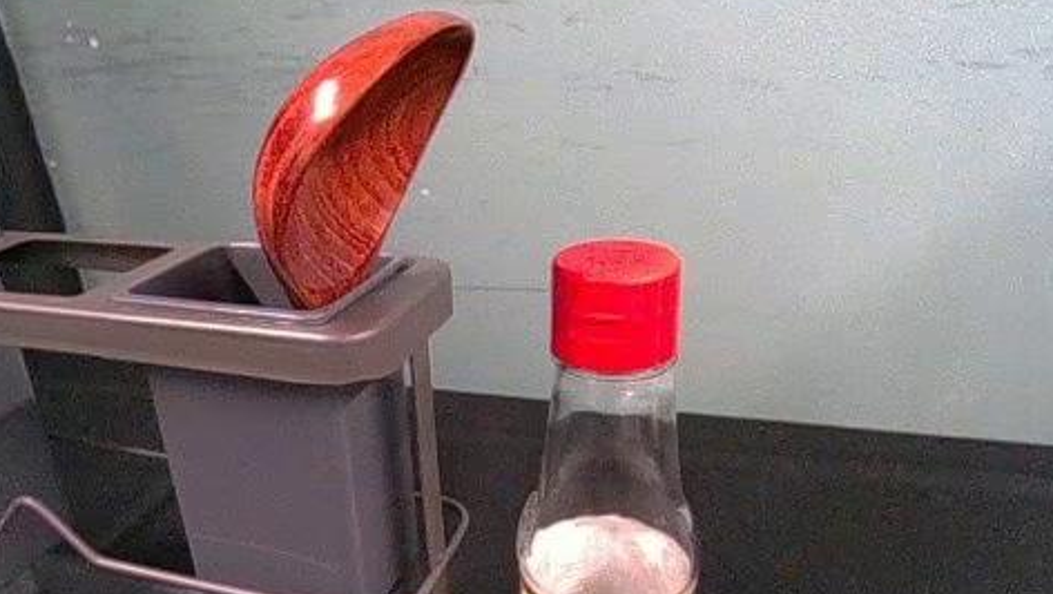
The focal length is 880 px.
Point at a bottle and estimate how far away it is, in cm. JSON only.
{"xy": [607, 530], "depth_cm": 21.2}
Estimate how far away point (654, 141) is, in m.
0.700
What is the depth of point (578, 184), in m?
0.736
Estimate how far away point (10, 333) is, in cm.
23.2
